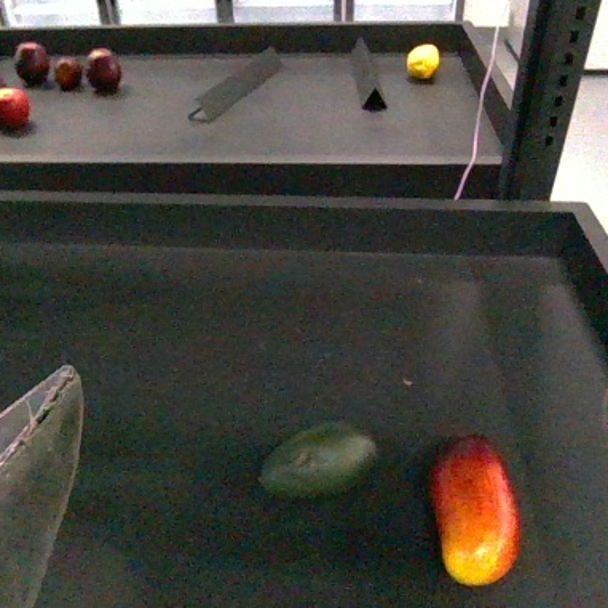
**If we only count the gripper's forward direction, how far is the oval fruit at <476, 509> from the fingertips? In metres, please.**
Approx. 0.228 m.

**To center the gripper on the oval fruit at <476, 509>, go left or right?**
Right, no doubt.

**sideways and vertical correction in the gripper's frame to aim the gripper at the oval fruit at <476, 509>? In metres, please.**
Shift 0.126 m to the right and 0.322 m down.

